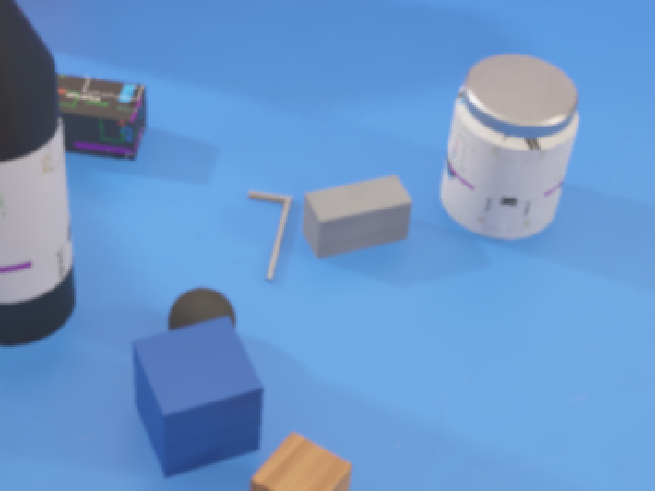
So how far is the block located at (x=357, y=216) from point (x=28, y=325)?
(1) 22.6 cm (2) 39.3 cm (3) 68.2 cm (4) 13.0 cm
=> (1)
is the block located at (x=357, y=216) further away than 200 cm from cam
(1) Yes (2) No
=> (2)
How far does the camera sit from the hex key located at (x=279, y=229)?
(1) 64.3 cm (2) 93.0 cm (3) 134.6 cm (4) 194.7 cm
=> (2)
Is point (x=327, y=469) farther from the camera than point (x=548, y=91), or is it the other way around?
(1) point (x=548, y=91) (2) point (x=327, y=469)
=> (1)
Is it point (x=198, y=351) or point (x=133, y=89) that's farther from the camera?
(1) point (x=133, y=89) (2) point (x=198, y=351)
=> (1)
